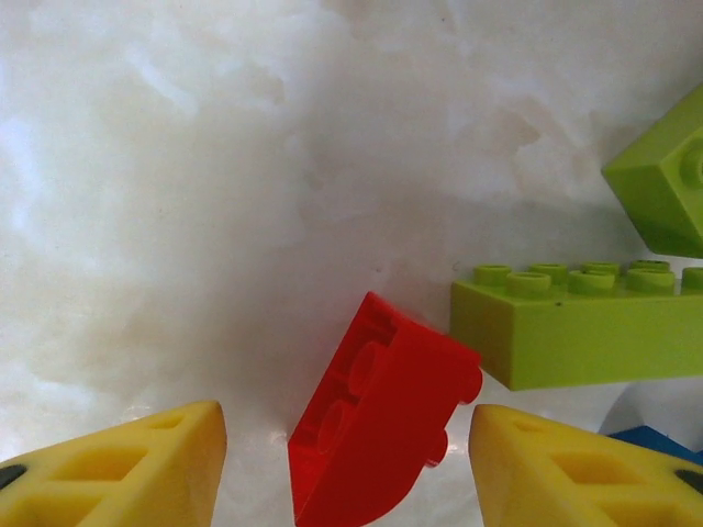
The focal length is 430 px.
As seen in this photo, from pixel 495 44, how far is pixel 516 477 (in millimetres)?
102

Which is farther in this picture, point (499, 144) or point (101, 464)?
point (499, 144)

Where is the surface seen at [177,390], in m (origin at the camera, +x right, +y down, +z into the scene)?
(-0.042, 0.031, 0.109)

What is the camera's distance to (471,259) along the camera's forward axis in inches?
4.67

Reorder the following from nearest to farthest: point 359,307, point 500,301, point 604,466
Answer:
point 604,466
point 500,301
point 359,307

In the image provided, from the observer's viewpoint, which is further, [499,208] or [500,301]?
[499,208]

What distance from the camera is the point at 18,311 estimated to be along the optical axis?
0.101 metres

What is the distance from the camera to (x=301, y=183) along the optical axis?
10.8cm

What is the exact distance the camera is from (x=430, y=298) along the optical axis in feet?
0.387

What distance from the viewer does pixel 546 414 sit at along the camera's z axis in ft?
0.423

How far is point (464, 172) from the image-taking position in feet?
0.377

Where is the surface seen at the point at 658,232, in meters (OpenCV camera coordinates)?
(0.088, -0.010, 0.119)

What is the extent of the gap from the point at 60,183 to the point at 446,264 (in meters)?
0.097

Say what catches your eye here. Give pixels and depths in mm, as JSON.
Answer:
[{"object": "red brick", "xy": [379, 423], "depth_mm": 89}, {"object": "long lime brick", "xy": [571, 324], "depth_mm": 90}]

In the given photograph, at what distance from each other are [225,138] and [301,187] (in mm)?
21

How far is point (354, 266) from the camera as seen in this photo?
0.371 feet

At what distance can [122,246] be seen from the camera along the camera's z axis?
0.103 metres
